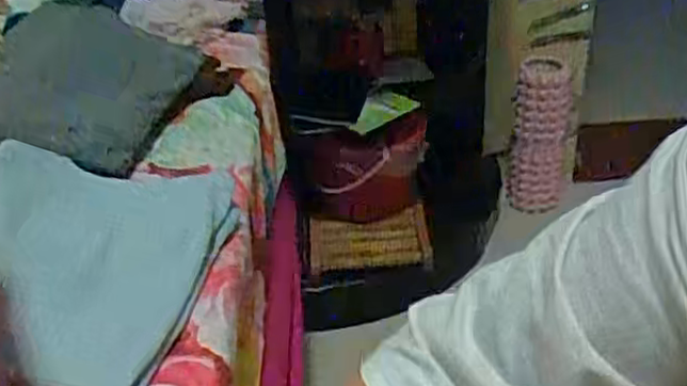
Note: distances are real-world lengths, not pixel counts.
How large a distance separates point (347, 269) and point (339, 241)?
53 millimetres

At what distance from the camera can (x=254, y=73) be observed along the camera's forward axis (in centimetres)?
107.8

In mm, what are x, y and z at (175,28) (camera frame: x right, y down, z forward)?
(-245, -242, 1147)

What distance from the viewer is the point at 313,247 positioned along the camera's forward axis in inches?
49.72

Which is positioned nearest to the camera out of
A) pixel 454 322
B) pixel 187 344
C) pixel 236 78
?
pixel 454 322

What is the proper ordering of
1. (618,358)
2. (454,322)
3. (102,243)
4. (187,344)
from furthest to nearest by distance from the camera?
(102,243) > (187,344) > (454,322) > (618,358)

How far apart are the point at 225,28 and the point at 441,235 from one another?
0.53m

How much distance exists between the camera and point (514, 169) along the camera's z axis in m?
1.57

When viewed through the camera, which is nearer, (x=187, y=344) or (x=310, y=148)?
(x=187, y=344)

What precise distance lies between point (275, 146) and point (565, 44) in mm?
656

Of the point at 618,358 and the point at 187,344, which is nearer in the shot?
the point at 618,358

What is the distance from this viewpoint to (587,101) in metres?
1.56

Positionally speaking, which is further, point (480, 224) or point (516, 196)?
point (516, 196)

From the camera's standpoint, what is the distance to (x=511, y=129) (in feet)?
5.03

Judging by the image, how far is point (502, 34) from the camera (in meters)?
1.29

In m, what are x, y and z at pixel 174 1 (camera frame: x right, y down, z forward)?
(-0.251, -0.287, 1.169)

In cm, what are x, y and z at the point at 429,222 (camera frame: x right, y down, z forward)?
(15.9, 5.5, 137.1)

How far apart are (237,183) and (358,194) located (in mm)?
466

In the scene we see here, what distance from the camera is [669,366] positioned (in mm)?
249

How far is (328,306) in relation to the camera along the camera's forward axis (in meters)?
1.32

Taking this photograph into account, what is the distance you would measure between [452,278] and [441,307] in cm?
112.7

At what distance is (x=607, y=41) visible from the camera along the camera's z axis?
1.49 meters

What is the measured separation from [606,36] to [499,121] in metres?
0.27
